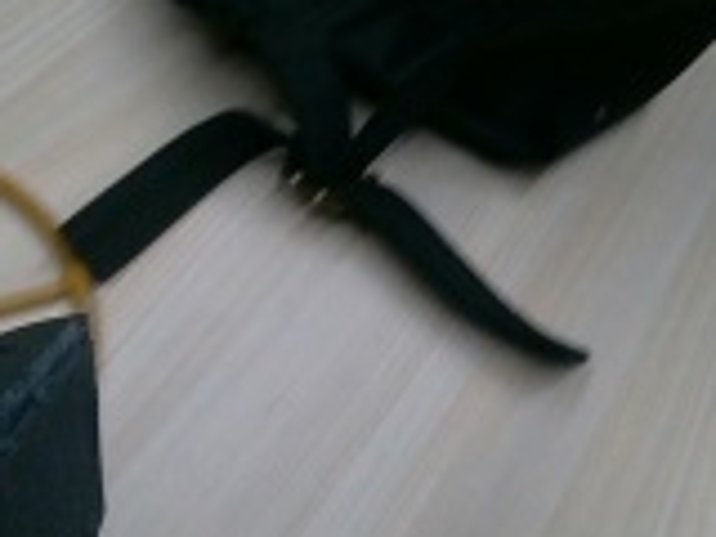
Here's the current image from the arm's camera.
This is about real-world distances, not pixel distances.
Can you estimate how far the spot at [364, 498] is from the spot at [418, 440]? Roughly 19mm.
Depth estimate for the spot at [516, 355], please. Its depth is about 228mm.
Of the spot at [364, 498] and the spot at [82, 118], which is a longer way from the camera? The spot at [82, 118] lies farther out.
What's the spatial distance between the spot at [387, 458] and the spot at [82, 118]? Estimated: 135mm.
